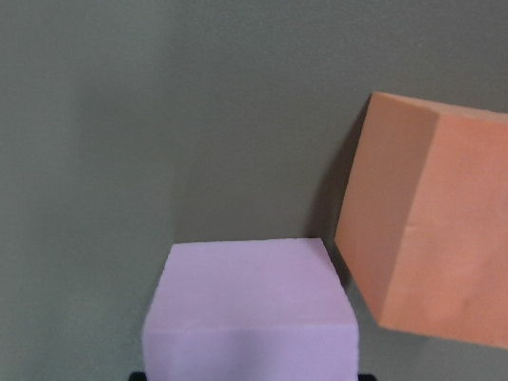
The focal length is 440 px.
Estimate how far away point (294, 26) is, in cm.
16.3
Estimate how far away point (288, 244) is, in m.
0.178
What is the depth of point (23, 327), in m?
0.200
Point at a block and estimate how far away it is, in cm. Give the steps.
Location: (245, 310)
Edges: (150, 309), (351, 309)
Apparent size = 351 − 150 = 201 px
True size ≈ 6.0 cm
Distance = focal length × true size ÷ apparent size = 440 × 6.0 ÷ 201 = 13.1 cm
